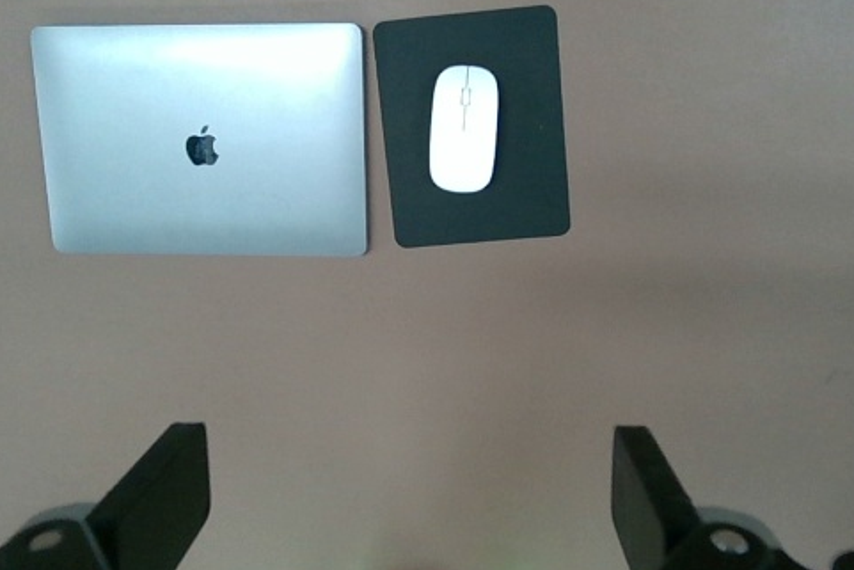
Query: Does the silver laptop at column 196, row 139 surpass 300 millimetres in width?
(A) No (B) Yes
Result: A
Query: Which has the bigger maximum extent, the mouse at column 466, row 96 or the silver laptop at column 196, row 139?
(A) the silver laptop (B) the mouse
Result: A
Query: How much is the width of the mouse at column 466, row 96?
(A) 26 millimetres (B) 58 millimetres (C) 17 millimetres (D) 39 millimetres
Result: B
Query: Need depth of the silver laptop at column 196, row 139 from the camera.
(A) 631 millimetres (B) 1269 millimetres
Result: A
